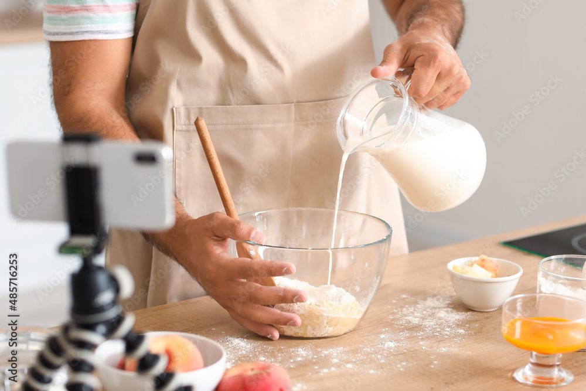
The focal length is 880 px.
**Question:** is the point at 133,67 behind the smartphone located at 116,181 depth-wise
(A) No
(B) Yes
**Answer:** (B) Yes

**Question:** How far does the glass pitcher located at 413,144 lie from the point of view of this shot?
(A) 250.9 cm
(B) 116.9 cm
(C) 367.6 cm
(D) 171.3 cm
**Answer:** (B) 116.9 cm

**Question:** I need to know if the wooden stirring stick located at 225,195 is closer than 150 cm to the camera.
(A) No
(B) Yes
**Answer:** (B) Yes

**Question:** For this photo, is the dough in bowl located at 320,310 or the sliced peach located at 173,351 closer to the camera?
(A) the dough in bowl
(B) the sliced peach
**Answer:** (B) the sliced peach

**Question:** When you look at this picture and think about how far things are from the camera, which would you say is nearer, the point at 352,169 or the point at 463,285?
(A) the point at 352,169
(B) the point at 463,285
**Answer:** (B) the point at 463,285

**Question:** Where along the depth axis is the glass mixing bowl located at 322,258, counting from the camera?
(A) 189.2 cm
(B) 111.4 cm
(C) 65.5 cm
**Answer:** (B) 111.4 cm

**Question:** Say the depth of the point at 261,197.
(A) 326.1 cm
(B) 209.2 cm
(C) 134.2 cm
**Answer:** (C) 134.2 cm

